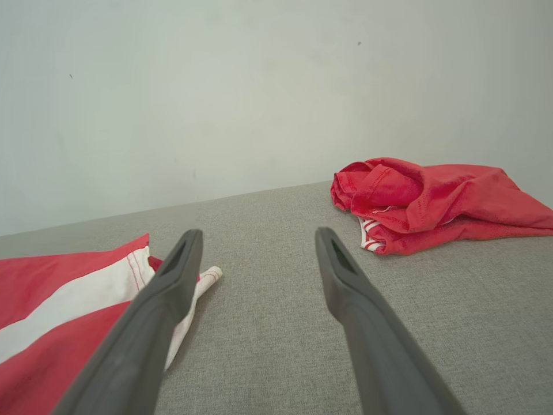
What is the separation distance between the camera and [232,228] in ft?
1.181

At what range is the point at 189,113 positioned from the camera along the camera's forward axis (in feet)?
1.871

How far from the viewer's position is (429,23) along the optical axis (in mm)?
520

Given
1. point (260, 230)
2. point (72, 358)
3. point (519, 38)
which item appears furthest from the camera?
point (519, 38)

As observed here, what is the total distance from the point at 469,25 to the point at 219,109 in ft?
1.637

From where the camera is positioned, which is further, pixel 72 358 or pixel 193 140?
pixel 193 140

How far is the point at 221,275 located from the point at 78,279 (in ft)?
0.388

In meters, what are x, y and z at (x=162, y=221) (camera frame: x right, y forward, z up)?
(-0.168, 0.413, -0.021)

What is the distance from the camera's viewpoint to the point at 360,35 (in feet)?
1.721

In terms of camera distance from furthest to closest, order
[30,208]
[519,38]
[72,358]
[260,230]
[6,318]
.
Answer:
[30,208] > [519,38] > [260,230] > [6,318] > [72,358]

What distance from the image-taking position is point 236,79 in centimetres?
54.8

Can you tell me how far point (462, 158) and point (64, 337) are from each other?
0.745 m

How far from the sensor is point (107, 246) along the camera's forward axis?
0.364m

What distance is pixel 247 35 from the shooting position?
20.33 inches

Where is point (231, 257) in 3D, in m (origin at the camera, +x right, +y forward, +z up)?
(-0.049, 0.305, -0.054)

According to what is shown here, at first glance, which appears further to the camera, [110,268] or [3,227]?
[3,227]

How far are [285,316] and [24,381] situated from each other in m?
0.175

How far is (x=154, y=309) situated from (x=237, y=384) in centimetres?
14.9

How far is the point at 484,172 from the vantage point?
344mm

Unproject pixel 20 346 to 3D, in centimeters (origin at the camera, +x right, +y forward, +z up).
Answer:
(-16.9, 17.5, -9.2)

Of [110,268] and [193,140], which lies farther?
[193,140]

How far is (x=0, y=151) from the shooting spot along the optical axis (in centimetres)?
58.7

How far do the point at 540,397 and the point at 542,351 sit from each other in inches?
1.31
